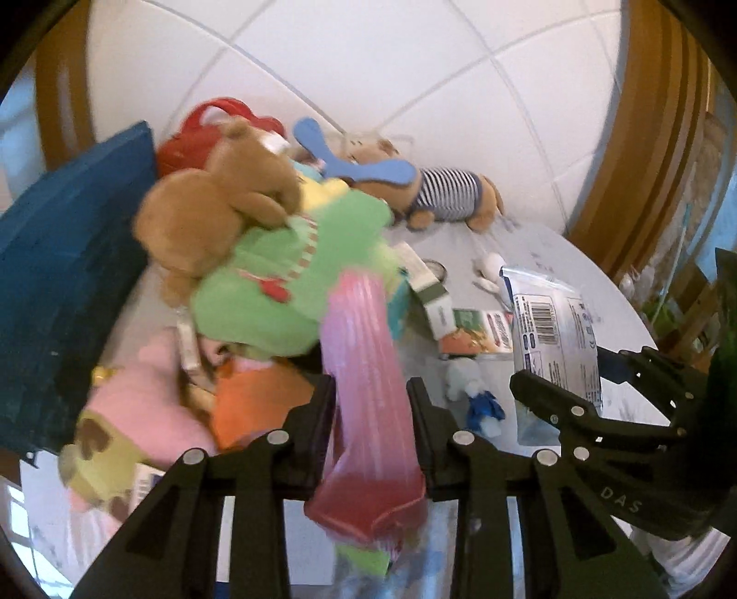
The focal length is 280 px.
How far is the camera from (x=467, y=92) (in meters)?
0.492

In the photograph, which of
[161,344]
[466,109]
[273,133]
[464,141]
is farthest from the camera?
[464,141]

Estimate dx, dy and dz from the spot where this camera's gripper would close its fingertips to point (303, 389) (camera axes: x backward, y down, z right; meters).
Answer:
(-0.155, 0.048, -0.068)

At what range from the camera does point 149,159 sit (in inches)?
14.58

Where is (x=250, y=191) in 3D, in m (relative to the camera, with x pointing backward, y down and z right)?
(-0.235, -0.114, -0.112)

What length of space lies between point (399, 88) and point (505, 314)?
0.535m

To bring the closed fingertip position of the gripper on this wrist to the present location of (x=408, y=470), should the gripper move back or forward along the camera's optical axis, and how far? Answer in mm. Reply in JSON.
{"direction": "back", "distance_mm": 56}

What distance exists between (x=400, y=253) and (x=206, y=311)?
29.0 cm

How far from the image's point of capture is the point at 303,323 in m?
0.239

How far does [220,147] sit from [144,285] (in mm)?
385

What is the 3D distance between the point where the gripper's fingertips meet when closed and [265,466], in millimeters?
74

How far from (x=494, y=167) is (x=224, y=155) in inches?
27.18

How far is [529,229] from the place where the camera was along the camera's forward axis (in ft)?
2.244

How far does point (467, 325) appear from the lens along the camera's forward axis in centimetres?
40.9

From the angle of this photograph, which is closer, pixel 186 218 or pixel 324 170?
pixel 186 218

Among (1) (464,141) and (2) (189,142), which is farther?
(1) (464,141)

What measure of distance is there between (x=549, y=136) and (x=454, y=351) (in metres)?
0.698

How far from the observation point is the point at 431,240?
58.4cm

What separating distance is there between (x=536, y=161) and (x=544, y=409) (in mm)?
801

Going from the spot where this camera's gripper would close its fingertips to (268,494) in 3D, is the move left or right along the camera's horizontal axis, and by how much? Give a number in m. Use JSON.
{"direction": "left", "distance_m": 0.023}

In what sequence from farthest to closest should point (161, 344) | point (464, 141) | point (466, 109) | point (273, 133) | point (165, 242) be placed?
point (464, 141) > point (466, 109) > point (161, 344) > point (273, 133) > point (165, 242)

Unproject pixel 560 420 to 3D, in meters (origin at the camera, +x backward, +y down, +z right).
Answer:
(-0.105, 0.052, 0.092)

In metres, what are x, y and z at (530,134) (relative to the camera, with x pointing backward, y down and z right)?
(-0.563, -0.481, 0.441)

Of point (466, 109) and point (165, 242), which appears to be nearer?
point (165, 242)

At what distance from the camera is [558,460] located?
59mm

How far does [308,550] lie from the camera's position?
193 mm

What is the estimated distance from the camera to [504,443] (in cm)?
30.4
